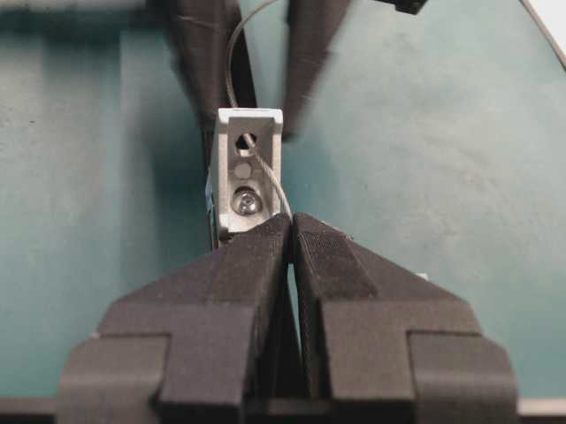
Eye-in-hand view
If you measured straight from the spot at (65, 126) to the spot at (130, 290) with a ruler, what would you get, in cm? The spot at (65, 126) and the spot at (130, 290) are 11 cm apart.
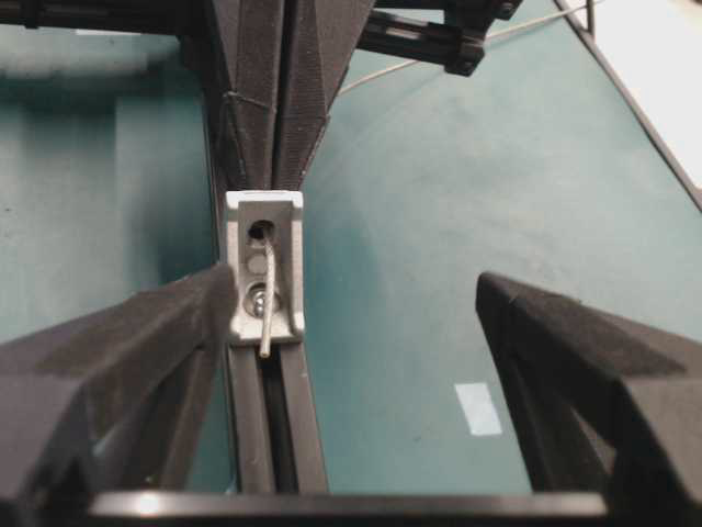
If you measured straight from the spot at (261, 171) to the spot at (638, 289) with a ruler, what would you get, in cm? The spot at (261, 171) and the spot at (638, 289) are 16 cm apart.
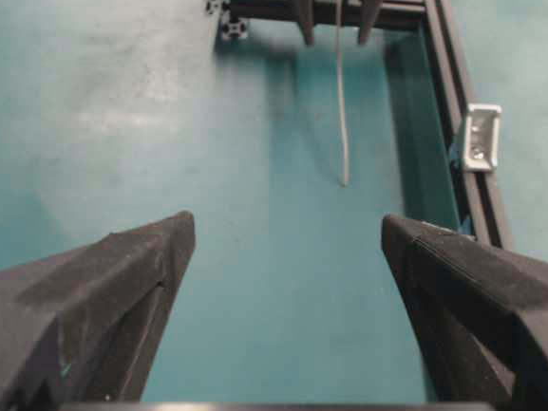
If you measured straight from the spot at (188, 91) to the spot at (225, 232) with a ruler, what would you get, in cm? The spot at (188, 91) and the spot at (225, 232) are 13 cm apart.
